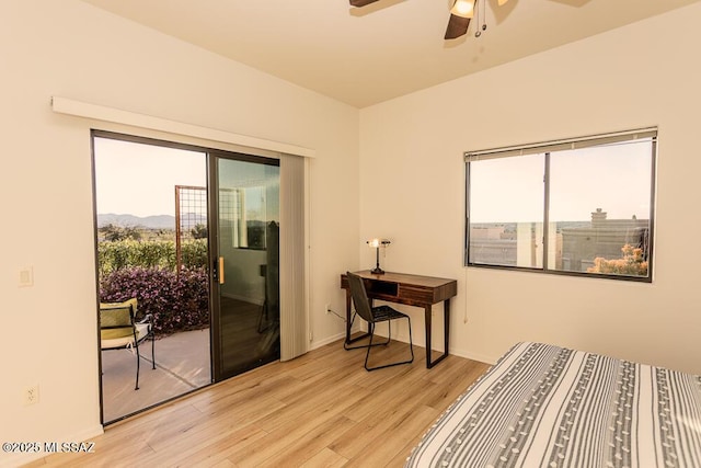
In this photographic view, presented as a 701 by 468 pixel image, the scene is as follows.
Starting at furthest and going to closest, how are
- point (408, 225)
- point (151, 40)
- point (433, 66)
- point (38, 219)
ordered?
point (408, 225), point (433, 66), point (151, 40), point (38, 219)

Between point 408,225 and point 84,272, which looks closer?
point 84,272

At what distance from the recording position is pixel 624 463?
3.74ft

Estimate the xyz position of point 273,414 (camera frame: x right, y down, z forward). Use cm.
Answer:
(-57, 133, 251)

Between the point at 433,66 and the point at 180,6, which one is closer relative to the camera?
the point at 180,6

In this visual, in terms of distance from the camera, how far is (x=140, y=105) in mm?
2484

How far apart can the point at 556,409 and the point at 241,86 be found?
10.7 feet

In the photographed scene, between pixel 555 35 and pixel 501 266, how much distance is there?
2.01 meters

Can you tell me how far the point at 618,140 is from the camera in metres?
2.68

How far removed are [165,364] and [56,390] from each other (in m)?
1.31

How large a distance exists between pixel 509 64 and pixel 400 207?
1.76m

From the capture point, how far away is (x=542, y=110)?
301 centimetres

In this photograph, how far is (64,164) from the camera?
215 centimetres

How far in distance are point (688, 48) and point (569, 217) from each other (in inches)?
54.3

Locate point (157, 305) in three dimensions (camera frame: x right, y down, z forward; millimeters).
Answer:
(-2410, 887, 4246)

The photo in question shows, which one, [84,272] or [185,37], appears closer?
[84,272]

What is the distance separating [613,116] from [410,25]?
5.76ft

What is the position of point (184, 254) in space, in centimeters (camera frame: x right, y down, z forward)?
(-220, 28, 451)

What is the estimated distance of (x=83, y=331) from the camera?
2.26 m

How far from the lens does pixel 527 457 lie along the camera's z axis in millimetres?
1172

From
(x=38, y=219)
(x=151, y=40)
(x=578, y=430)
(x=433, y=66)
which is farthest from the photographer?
(x=433, y=66)

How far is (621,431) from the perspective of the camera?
132cm

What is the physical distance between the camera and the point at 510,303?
324 centimetres
